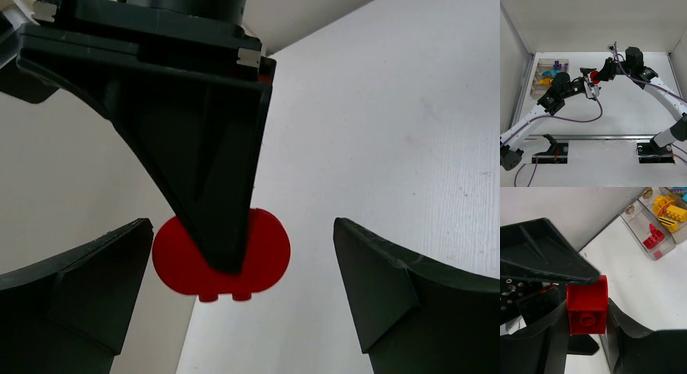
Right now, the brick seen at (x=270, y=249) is 20mm from the gripper tips.
